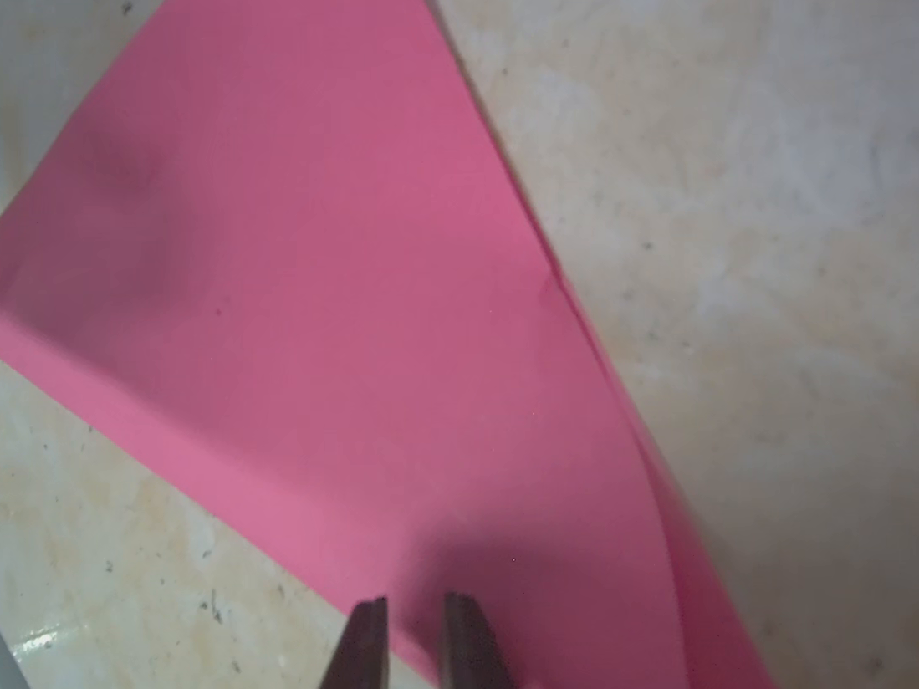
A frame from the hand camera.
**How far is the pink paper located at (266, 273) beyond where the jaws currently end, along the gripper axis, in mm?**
40

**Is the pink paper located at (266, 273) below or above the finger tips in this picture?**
above

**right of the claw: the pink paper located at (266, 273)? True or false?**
false

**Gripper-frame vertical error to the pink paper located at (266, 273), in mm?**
40 up

